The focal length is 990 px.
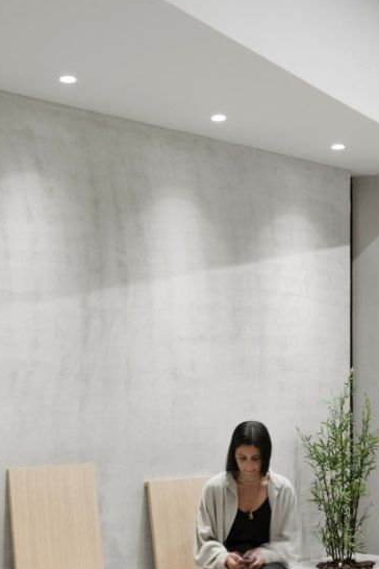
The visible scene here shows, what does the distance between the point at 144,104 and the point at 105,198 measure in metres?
0.51

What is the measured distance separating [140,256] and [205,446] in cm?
114

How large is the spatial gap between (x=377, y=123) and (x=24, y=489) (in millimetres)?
2678

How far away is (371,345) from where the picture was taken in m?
6.57

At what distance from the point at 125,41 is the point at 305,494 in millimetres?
3178

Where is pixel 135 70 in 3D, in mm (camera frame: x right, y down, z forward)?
(-240, -947, 4481)

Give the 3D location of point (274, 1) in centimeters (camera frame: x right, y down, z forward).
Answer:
(37, -123, 446)

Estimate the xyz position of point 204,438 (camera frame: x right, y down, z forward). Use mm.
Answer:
(86, 865, 5523)

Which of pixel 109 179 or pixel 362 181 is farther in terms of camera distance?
pixel 362 181

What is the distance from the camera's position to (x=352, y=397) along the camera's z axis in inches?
260

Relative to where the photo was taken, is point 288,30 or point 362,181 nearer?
point 288,30

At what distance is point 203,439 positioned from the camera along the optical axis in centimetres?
551

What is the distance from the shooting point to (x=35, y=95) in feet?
15.8

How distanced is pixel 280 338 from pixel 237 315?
1.36 feet

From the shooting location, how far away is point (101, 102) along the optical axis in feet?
16.3

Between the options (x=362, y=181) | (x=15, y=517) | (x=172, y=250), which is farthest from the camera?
(x=362, y=181)

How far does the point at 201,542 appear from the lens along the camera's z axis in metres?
4.82

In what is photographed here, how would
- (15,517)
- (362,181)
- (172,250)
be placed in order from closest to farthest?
(15,517)
(172,250)
(362,181)

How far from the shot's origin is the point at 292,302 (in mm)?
6160

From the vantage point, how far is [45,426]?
474 centimetres

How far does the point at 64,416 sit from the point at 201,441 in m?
0.99

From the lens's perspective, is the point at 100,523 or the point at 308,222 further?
the point at 308,222

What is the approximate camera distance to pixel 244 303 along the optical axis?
230 inches
